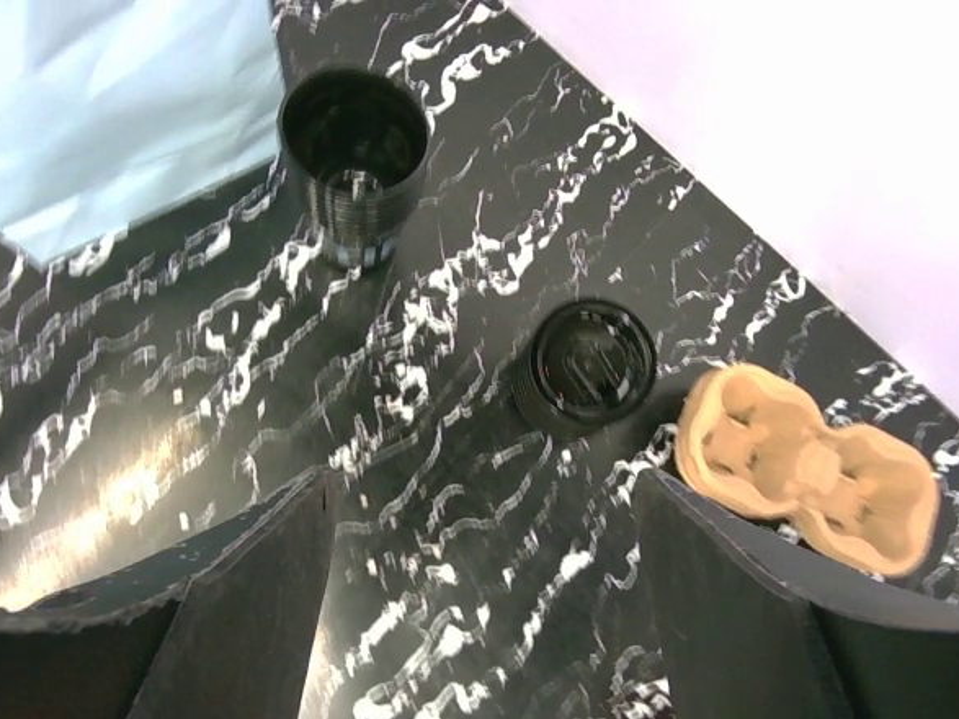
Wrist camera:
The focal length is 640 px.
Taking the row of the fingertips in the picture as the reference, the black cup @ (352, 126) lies above it.
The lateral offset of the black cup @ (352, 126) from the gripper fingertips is 9.0 cm left.
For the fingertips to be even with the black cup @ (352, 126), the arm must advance 33.2 cm.
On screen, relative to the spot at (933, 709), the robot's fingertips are higher.
